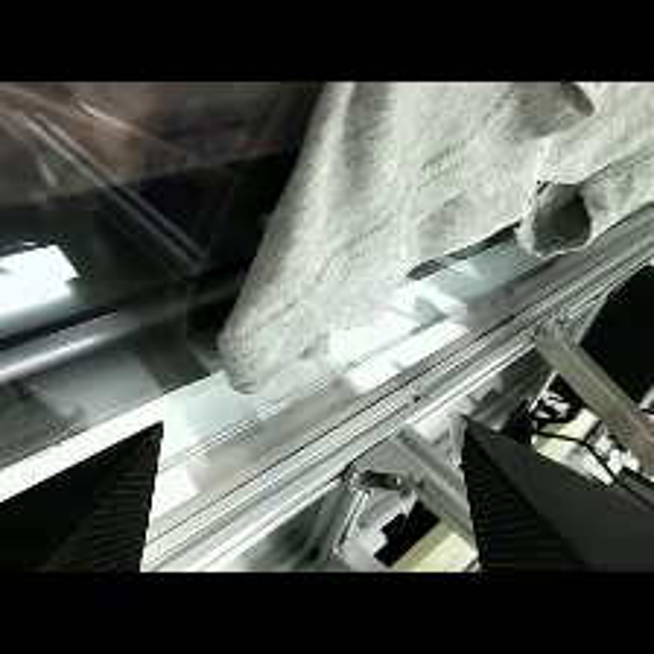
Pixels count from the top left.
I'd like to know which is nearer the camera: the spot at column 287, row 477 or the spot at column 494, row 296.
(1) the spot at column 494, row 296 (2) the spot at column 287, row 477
2
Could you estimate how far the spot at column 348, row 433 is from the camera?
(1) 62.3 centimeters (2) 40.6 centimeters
2
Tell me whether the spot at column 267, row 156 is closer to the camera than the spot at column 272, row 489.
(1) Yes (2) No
1
